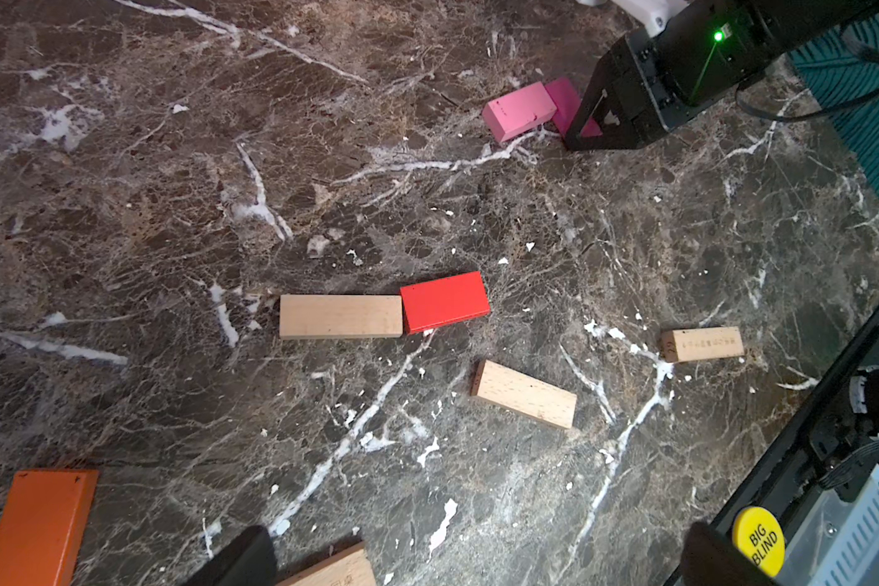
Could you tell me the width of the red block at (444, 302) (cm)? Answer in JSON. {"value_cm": 3.1}
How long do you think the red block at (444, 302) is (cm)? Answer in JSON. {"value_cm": 6.0}
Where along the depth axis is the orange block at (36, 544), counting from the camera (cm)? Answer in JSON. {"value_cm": 19.8}
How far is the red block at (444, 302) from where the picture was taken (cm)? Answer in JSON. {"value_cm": 29.2}
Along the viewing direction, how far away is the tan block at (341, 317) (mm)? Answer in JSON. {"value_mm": 267}
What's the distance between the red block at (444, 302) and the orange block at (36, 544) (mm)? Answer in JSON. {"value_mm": 236}
